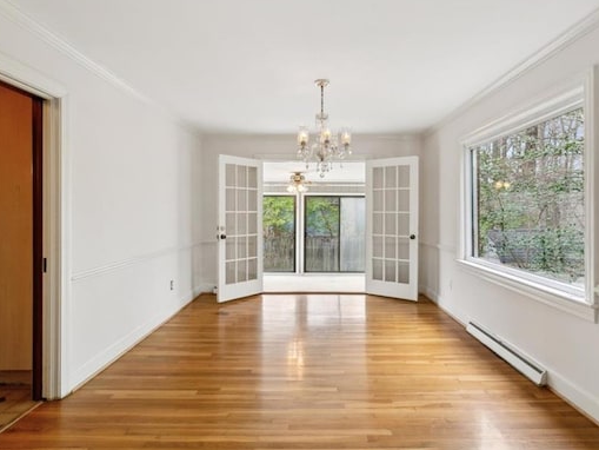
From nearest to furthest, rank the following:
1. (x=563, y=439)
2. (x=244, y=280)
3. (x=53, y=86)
(x=563, y=439), (x=53, y=86), (x=244, y=280)

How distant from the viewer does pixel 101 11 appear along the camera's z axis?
2034 millimetres

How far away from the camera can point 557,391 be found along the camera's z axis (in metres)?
2.38

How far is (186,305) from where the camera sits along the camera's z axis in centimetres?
475

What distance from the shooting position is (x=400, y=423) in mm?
2110

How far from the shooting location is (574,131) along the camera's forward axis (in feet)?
7.65

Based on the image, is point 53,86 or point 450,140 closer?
point 53,86

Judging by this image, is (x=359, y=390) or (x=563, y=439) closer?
(x=563, y=439)

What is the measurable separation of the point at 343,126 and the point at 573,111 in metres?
2.67

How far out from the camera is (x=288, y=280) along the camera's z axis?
6796 mm

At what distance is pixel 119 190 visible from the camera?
313 centimetres

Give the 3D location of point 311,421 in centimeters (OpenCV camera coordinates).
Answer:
(7, 116, 215)

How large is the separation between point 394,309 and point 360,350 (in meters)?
1.46

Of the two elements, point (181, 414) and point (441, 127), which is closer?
point (181, 414)

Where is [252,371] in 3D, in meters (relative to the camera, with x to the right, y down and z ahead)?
(-0.36, 1.13, 2.82)

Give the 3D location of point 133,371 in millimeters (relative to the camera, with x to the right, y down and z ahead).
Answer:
(-1277, 1129, 2851)

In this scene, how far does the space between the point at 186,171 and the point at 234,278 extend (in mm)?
1604

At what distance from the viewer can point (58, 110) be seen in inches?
95.1

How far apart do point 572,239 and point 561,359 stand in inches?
31.8

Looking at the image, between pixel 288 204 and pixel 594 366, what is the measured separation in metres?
6.52

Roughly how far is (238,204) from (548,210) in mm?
3677

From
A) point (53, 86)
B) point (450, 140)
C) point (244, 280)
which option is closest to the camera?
point (53, 86)

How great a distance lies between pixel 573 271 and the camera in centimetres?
237
